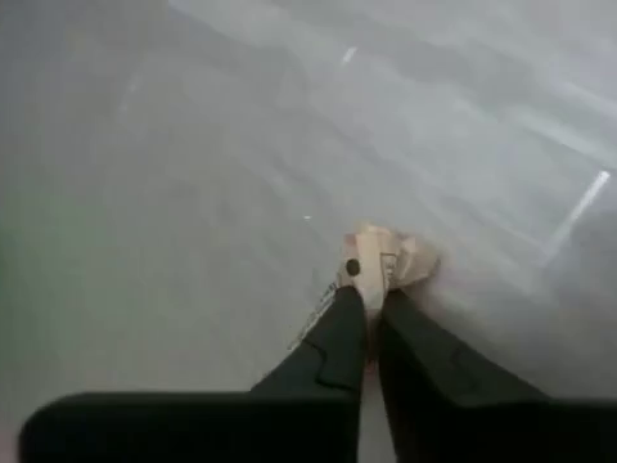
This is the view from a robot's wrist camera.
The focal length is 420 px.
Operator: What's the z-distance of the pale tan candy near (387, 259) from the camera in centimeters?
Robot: about 10.3 centimeters
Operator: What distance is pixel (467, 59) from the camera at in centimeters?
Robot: about 11.3 centimeters
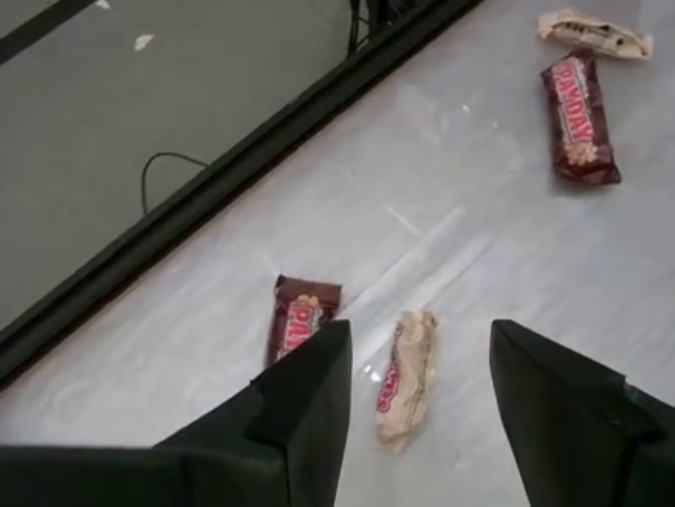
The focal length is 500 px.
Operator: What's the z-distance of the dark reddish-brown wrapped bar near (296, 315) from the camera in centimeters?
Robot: about 29.1 centimeters
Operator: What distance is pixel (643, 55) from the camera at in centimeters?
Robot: about 33.5 centimeters
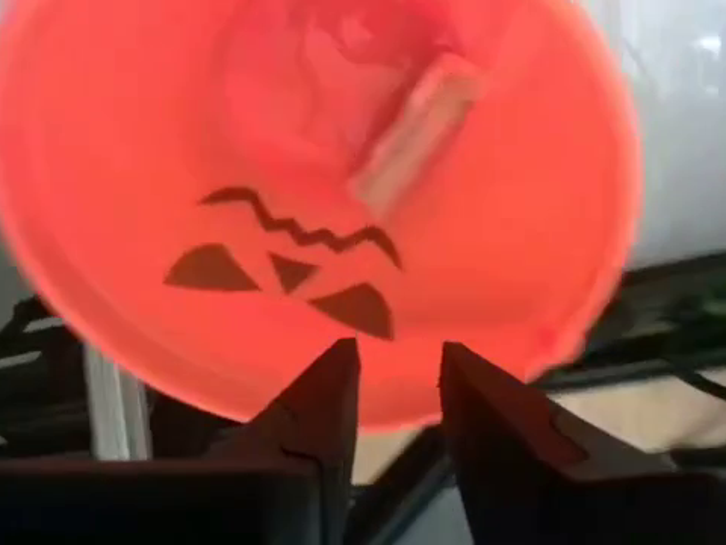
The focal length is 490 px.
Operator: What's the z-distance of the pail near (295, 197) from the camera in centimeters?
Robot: about 21.5 centimeters
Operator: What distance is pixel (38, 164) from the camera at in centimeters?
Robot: about 11.9 centimeters
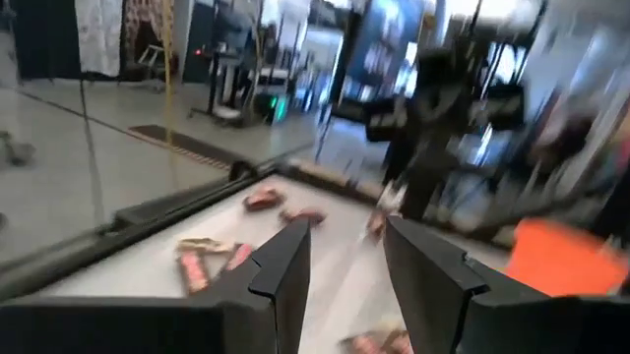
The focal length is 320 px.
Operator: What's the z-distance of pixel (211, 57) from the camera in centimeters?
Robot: about 460.3 centimeters
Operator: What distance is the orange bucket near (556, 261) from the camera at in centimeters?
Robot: about 46.1 centimeters
